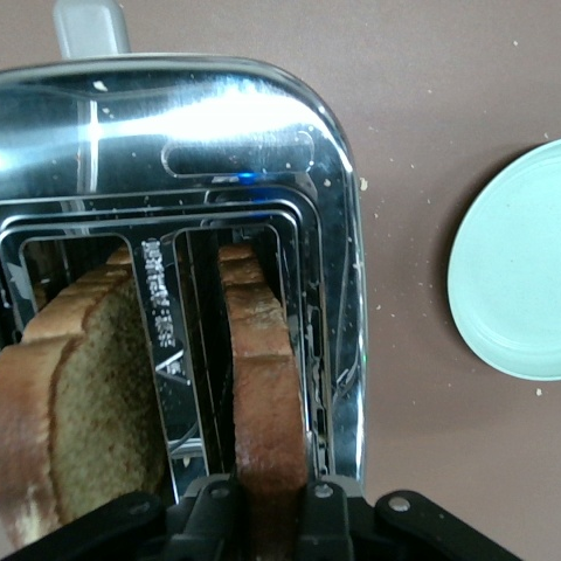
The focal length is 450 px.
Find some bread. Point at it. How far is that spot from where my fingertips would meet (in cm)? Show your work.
Where the fingertips would meet: at (280, 456), depth ≈ 16.4 cm
Bread: at (267, 408), depth ≈ 12.6 cm
Ahead = object depth - fingertip depth = 12.6 - 16.4 = -3.8 cm
Right of the fingertips ≈ -0.1 cm
Down from the fingertips ≈ -2.8 cm
Straight-line distance = √(ahead² + right² + down²) = √((-3.8)² + (-0.1)² + (-2.8)²) = 4.7 cm
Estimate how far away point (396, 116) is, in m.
0.326
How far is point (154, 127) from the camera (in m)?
0.142
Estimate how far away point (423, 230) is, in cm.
35.4
